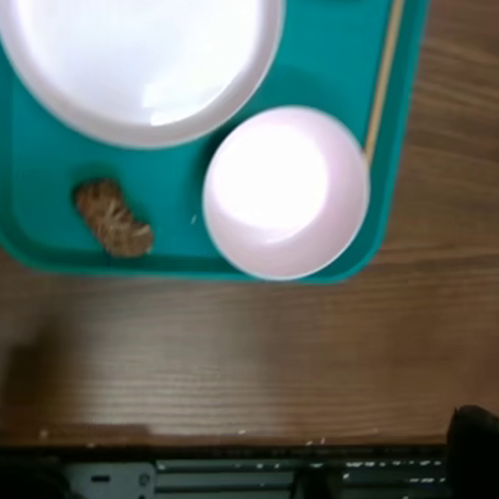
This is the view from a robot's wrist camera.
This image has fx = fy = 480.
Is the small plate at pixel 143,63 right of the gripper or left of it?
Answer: Left, as far as I can tell.
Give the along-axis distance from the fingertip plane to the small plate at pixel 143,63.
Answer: Close to 11.1 in.
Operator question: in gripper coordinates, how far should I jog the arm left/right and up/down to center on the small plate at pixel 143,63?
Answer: Move 2.1 in left and 1.8 in up.
